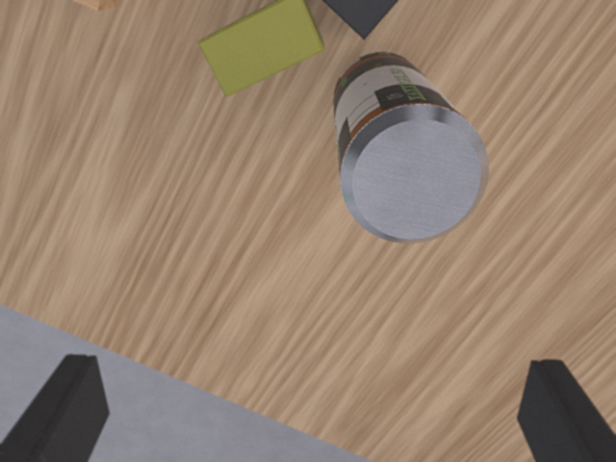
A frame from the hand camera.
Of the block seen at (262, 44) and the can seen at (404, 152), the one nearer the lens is the can.
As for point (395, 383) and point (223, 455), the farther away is point (223, 455).
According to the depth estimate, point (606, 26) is 28.7 cm from the camera.
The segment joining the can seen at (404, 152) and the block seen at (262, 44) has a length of 11.5 cm.
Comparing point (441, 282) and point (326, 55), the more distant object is point (441, 282).
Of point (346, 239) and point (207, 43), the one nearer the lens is point (207, 43).
